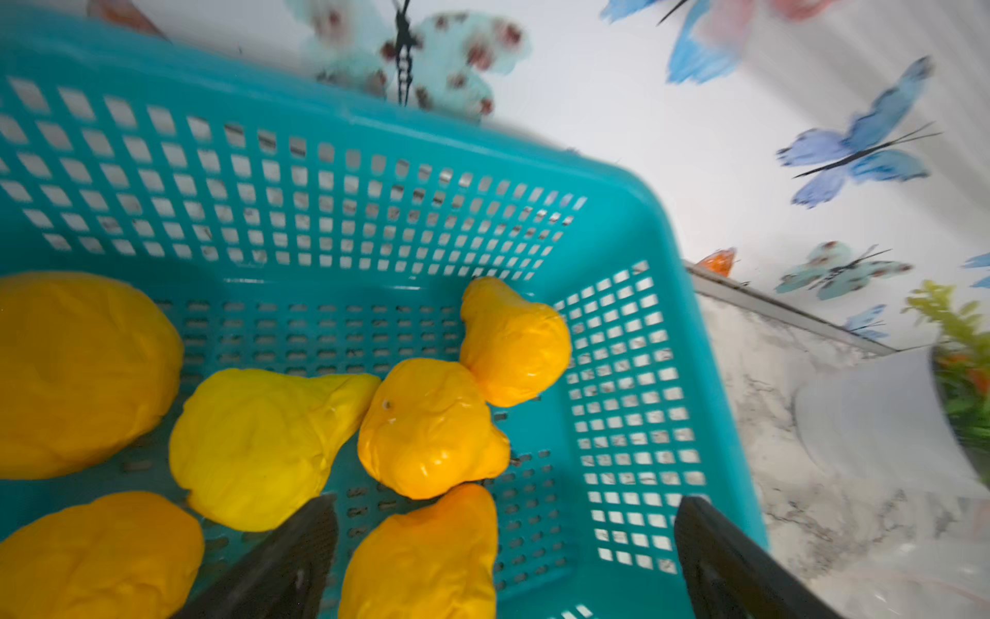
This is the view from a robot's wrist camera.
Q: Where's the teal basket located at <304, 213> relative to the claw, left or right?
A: left
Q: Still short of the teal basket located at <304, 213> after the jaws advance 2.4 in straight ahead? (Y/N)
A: Y
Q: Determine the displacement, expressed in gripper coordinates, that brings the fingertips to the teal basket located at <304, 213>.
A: 3.8 in to the left, then 2.1 in up, then 4.4 in forward
